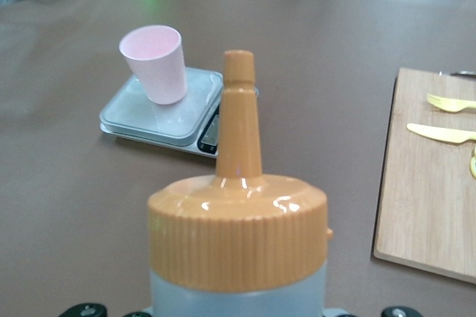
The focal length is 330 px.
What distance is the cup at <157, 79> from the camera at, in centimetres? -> Roughly 42.3 centimetres from the viewpoint.
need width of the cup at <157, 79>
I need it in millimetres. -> 66 millimetres, roughly.
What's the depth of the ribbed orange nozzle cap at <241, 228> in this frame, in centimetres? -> 7.7 centimetres, roughly.
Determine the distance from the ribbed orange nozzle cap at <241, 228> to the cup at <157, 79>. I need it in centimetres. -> About 39.5 centimetres apart.
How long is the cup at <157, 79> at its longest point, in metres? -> I make the cup at <157, 79> about 0.102 metres.
